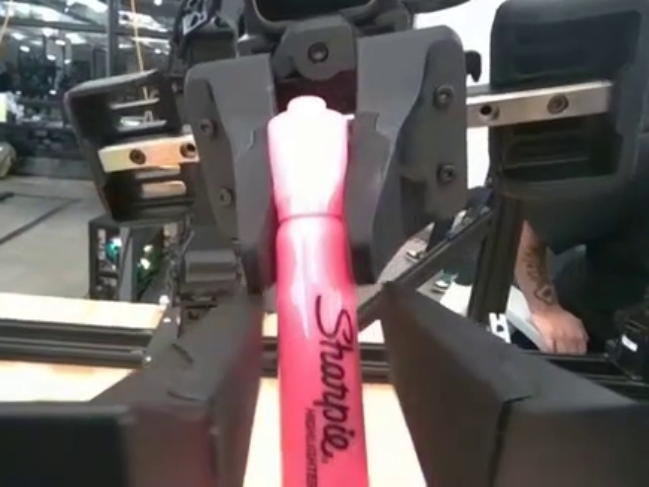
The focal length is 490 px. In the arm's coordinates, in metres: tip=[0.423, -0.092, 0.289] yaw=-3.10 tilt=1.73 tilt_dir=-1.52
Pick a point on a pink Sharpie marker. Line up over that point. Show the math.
Pink Sharpie marker: at (309, 321)
Spot straight below the gripper: (326, 306)
Offset right in the picture ≈ -0.005 m
Offset up in the picture ≈ -0.015 m
Picture right, in the arm's axes = (cos(yaw), sin(yaw)) = (cos(-3.10), sin(-3.10)) = (-0.999, -0.042)
Picture up, in the arm's axes = (-sin(yaw), cos(yaw)) = (0.042, -0.999)
Move = offset right × picture right + offset up × picture up = -0.005 × (-0.999, -0.042) + (-0.015) × (0.042, -0.999) = (0.004, 0.015) m
New position = tip + move = (0.423, -0.092) + (0.004, 0.015) = (0.427, -0.077) m
Distance to move = √(0.004² + 0.015²) = 0.016 m
Lined up before the move (within 0.02 m)? 0.016 < 0.02, so yes
